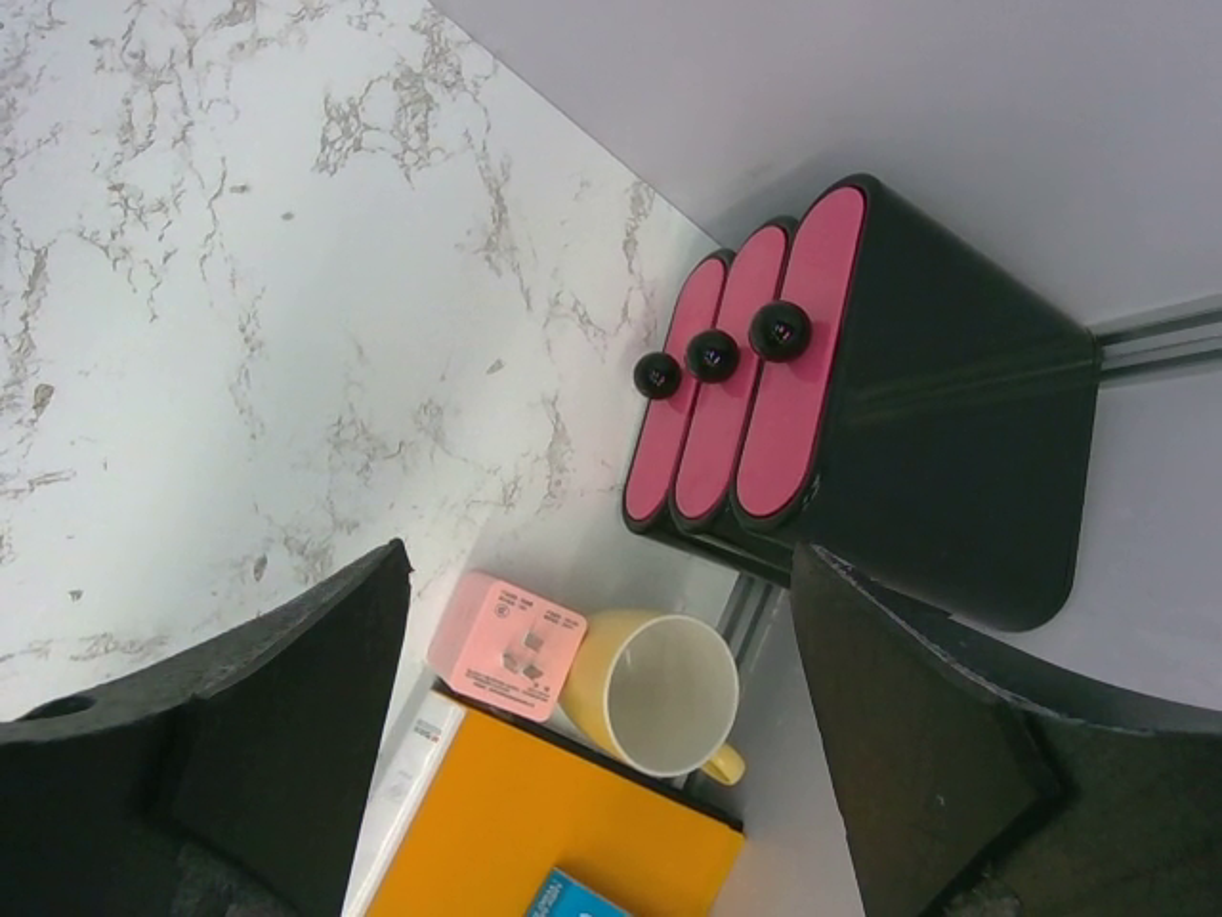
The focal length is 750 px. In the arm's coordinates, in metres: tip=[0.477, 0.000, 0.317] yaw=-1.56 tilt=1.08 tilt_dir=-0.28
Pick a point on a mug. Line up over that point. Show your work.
Mug: pixel (652, 688)
Going straight down, the gripper lands at: (349, 565)
Offset right in the image: about 0.159 m
Offset up in the image: about -0.071 m
Image right, in the arm's axes = (cos(yaw), sin(yaw)) = (cos(-1.56), sin(-1.56)) = (0.011, -1.000)
Image up, in the arm's axes = (-sin(yaw), cos(yaw)) = (1.000, 0.011)
Move = offset right * image right + offset up * image up = 0.159 * (0.011, -1.000) + (-0.071) * (1.000, 0.011) = (-0.069, -0.160) m
Target = tip + move = (0.477, 0.000) + (-0.069, -0.160) = (0.408, -0.160) m
Distance to move = sqrt((-0.069)^2 + (-0.160)^2) = 0.174 m
Lined up to begin with (within 0.02 m)? 0.174 >= 0.02, so no
